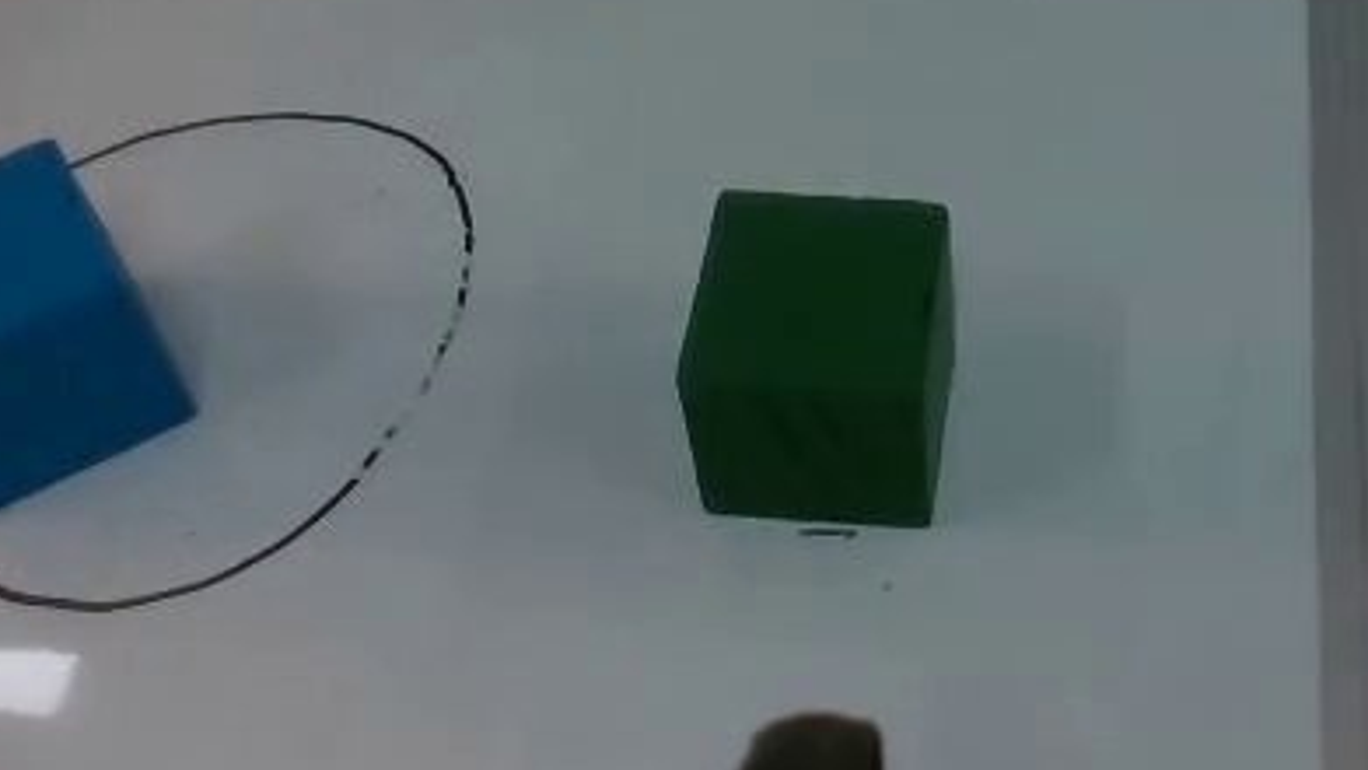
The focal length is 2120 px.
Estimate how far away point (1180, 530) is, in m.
0.441
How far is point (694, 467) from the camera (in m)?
0.436
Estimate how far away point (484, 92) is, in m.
0.538
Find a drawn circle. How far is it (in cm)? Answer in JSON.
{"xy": [274, 365], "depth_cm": 48.3}
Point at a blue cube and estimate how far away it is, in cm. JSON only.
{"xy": [12, 341], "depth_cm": 43.0}
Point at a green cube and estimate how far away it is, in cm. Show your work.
Position in the image: (820, 334)
Edges: (806, 520), (826, 199)
Size in the image = sqrt((826 - 806)^2 + (520 - 199)^2) = 322 px
Physical size: about 6.7 cm
Distance = focal length * physical size / size in the image = 2120 * 6.7 / 322 = 44.1 cm
